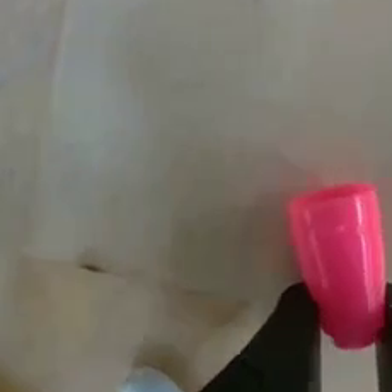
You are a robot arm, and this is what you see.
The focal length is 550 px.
what is distance of the surface at (x=336, y=346) to the camera
Give it in inches.
~4 in
How far back from the lens is the surface at (x=273, y=11)? Give it in inches.
~4 in
I'd like the distance from the camera to the surface at (x=87, y=302). Give it in inches.
~4 in
What's the camera's distance to the pink marker at (x=340, y=264)? Give it in inches.
~4 in
From this vantage point, how far off is the surface at (x=323, y=63)? Give it in inches.
~4 in
Given 2 in, is the surface at (x=142, y=238) nearer the camera than that? Return a boolean.
false
